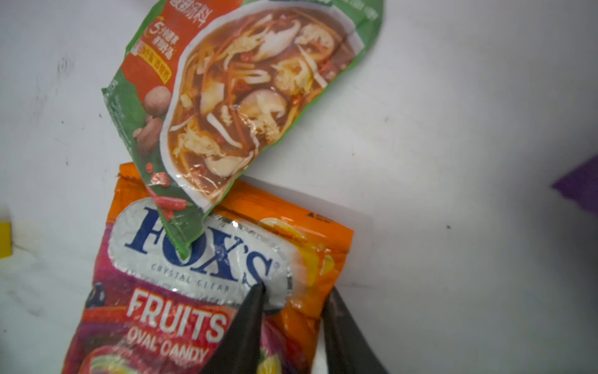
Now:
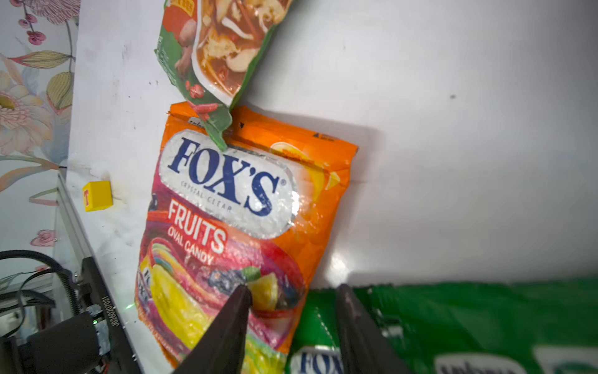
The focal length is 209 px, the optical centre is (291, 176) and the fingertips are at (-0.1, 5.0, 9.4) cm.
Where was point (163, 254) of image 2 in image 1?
[115, 370]
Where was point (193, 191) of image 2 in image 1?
[173, 275]
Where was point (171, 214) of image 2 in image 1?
[133, 309]
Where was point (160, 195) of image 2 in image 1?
[110, 285]
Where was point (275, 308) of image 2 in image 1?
out of view
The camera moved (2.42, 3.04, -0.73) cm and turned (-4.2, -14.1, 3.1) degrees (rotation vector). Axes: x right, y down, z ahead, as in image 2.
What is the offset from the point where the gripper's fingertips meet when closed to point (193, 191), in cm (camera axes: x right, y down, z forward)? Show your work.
In image 1: (173, 275)
Lens distortion: small
Corrected for the turn = (173, 275) rotated by (4.2, 14.1, -3.1) degrees = (240, 253)
Parallax in y = 253 - 191 = 62 px
Pixels from centre = 253 - 176 = 77 px
Depth = (focal length · move down - pixels from centre · move ahead) / parallax = (209 · 3.04 - 77 · (-0.73)) / 62 = (635.36 - (-56.21)) / 62 = 691.57 / 62 = 11.2 cm
Right of the camera = (x - centre x) · depth / focal length = (193 - 291) · 11.2 / 209 = -5.3 cm
Down from the camera = (y - centre y) · depth / focal length = (191 - 176) · 11.2 / 209 = 0.8 cm
From the fingertips = (right, down, depth) - fingertips = (-5.3, 0.8, 11.2) - (-0.1, 5.0, 9.4) = (-5.2, -4.2, 1.8) cm
Would closing now pinch that exact spot? no
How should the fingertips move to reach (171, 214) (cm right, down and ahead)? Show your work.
In image 1: (133, 309)
Lens distortion: small
Corrected for the turn = (133, 309) rotated by (4.2, 14.1, -3.1) degrees = (212, 279)
Parallax in y = 279 - 214 = 65 px
Pixels from centre = 279 - 176 = 103 px
Depth = (focal length · move down - pixels from centre · move ahead) / parallax = (209 · 3.04 - 103 · (-0.73)) / 65 = (635.36 - (-75.19)) / 65 = 710.55 / 65 = 10.9 cm
Right of the camera ≈ -6.2 cm
Down from the camera ≈ 1.8 cm
From the fingertips = (right, down, depth) - fingertips = (-6.2, 1.8, 10.9) - (-0.1, 5.0, 9.4) = (-6.1, -3.2, 1.5) cm
Would closing now pinch that exact spot? no
